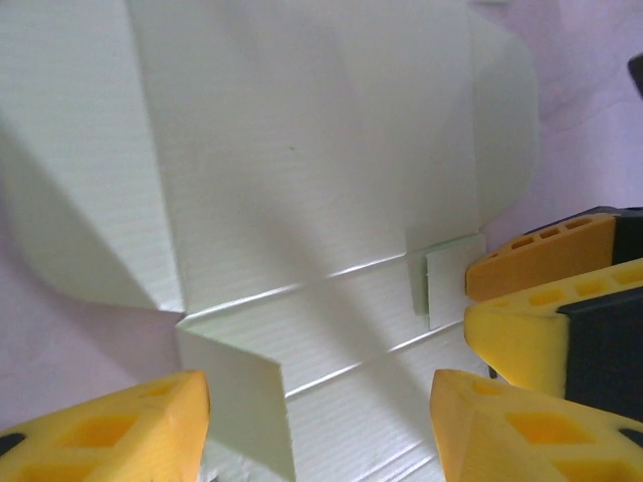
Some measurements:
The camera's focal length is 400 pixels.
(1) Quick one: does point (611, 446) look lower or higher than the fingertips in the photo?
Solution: lower
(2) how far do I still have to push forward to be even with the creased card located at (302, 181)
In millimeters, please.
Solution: ~66 millimeters
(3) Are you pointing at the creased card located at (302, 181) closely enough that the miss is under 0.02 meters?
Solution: no
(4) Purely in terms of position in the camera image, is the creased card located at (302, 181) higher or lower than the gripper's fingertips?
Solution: higher
